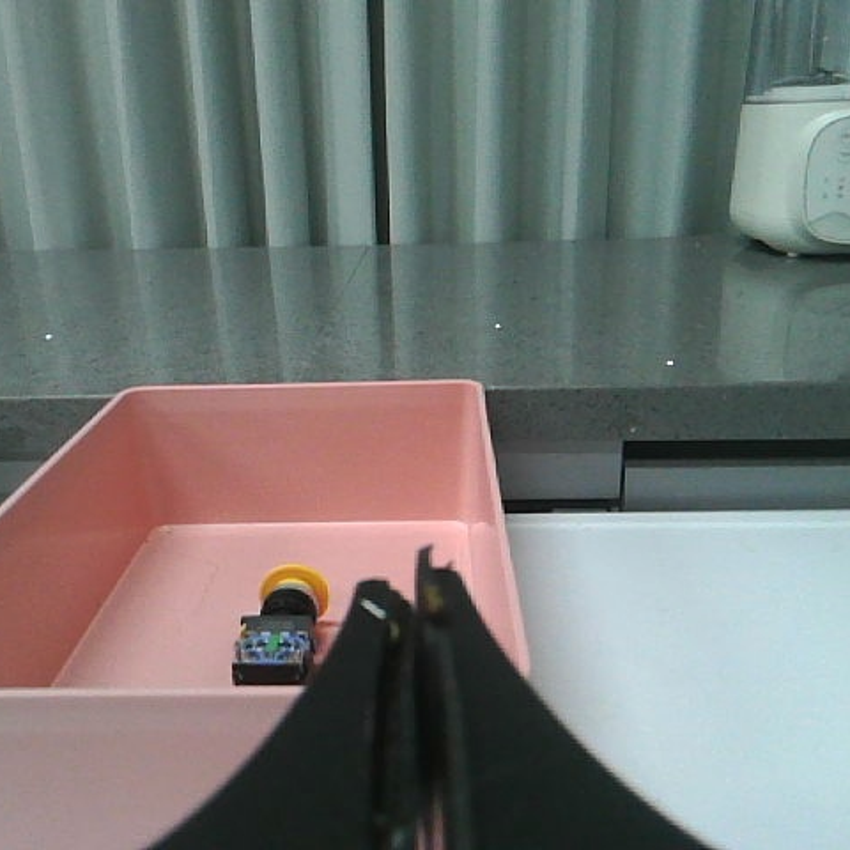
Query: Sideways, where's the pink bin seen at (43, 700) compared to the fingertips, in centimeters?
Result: Approximately 11.8 centimeters left.
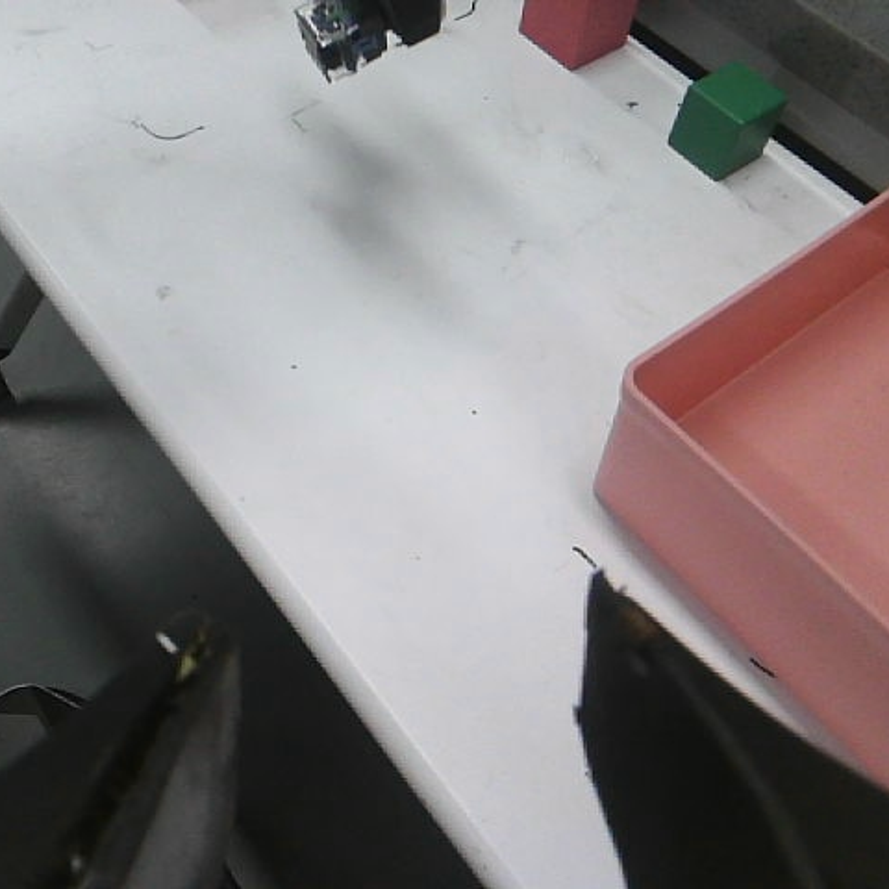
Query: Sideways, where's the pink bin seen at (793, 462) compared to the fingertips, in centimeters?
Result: Approximately 21.5 centimeters right.
